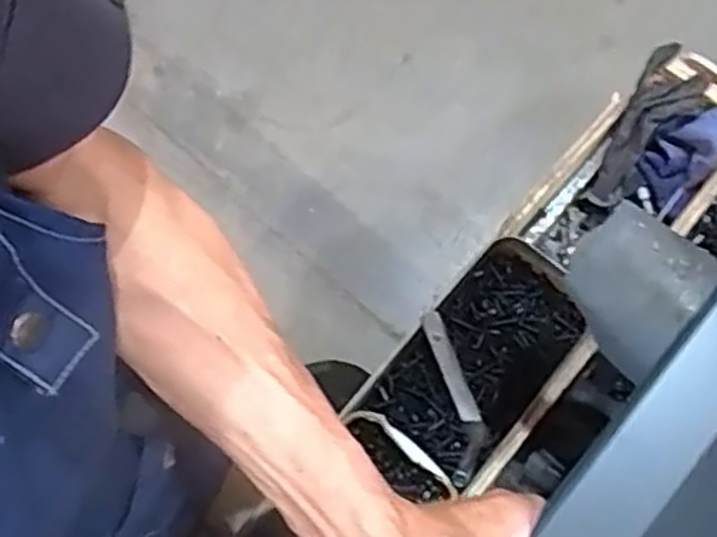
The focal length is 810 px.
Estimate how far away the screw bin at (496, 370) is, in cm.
77.7
